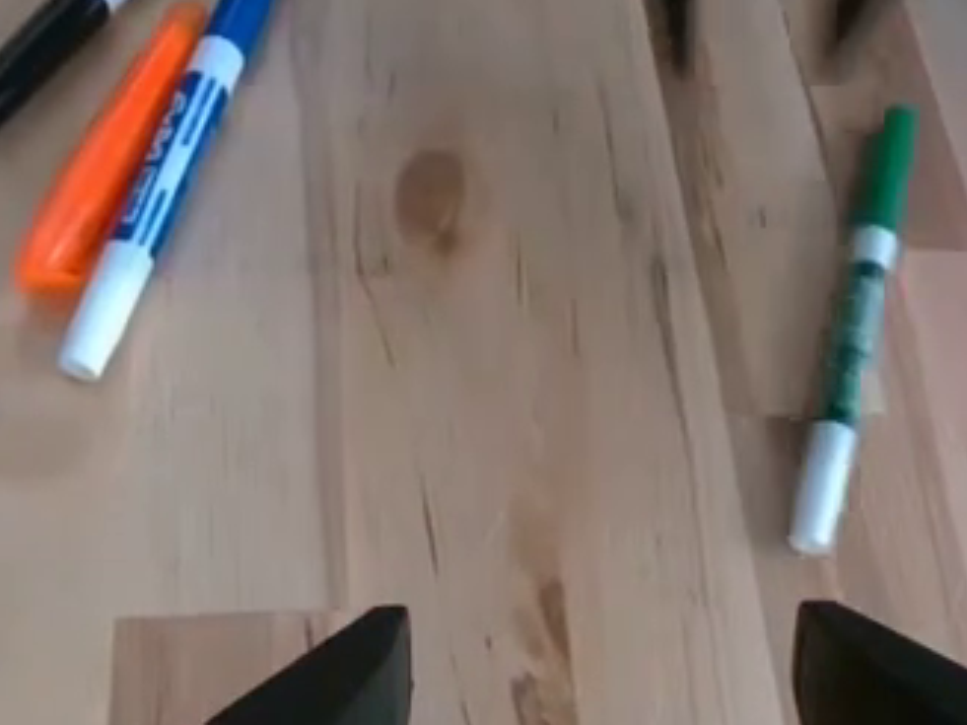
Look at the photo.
**Would a 0.09m advance of the TCP along its approach vector fall short of the black marker near x=57, y=31? Answer yes or no.**
Yes

**Under 0.39m from my fingertips to the orange marker near x=107, y=149? Answer yes or no.**
Yes

**Estimate how far the black marker near x=57, y=31 sits to the left or right of the gripper tips. (Unit: meters)**
left 0.118

**After a 0.08m push forward along its pointing axis, is the end effector still shy of the blue marker near x=175, y=161? Answer yes or no.**
Yes

**Give the two-axis move, ignoring depth, that centers the gripper on the blue marker near x=175, y=161. (Unit: meters)**
left 0.088, then up 0.046

